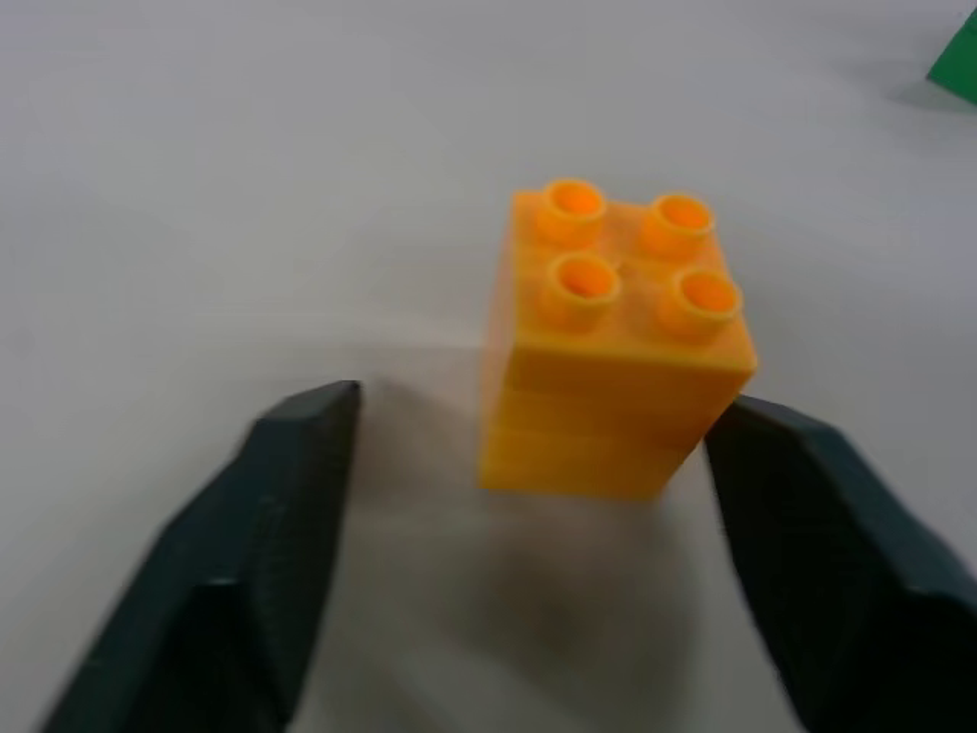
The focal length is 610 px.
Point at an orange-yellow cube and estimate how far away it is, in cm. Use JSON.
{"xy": [619, 350], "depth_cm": 7.4}
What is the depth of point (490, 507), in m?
0.097
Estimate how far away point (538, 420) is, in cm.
8.4
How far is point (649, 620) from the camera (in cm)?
8.7
